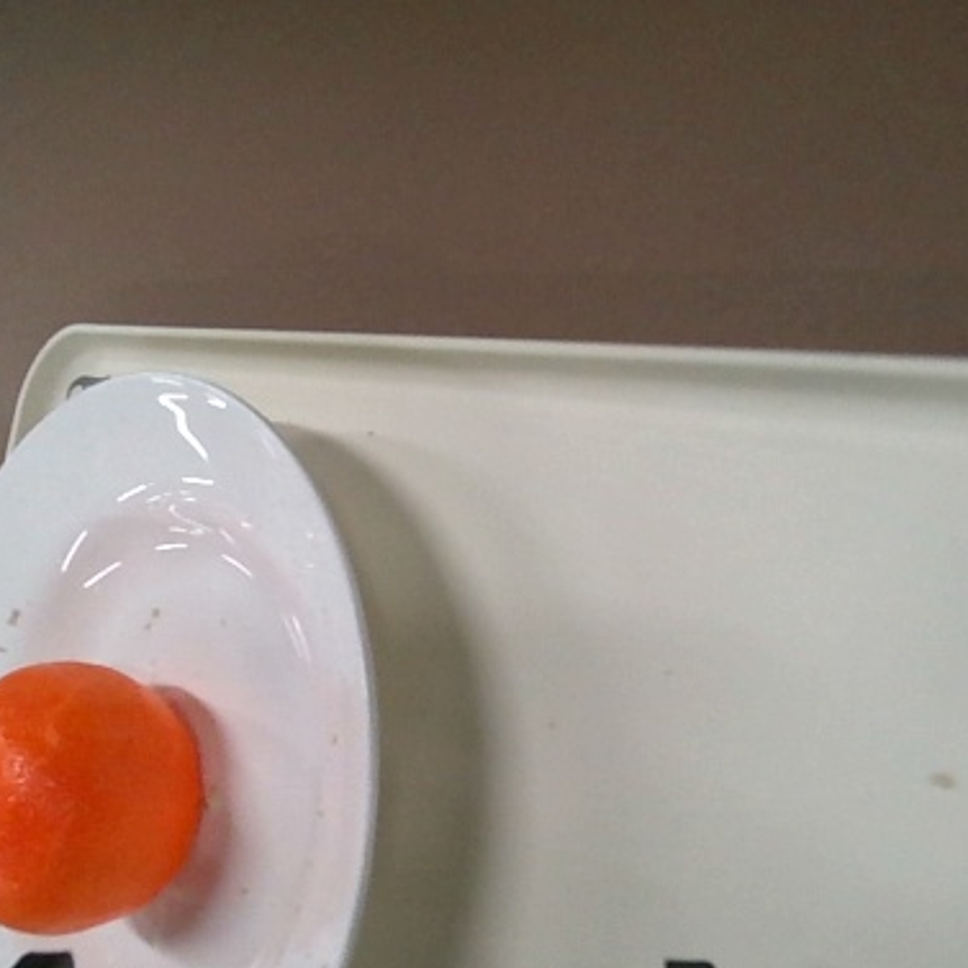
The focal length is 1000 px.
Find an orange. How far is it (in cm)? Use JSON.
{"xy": [68, 789], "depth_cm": 25.1}
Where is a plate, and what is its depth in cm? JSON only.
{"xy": [155, 540], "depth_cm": 30.6}
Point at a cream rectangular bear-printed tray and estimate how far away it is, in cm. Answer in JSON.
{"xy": [815, 674], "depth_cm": 18.6}
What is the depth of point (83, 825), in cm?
25.2
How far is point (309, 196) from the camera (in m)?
0.298
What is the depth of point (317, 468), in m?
0.279
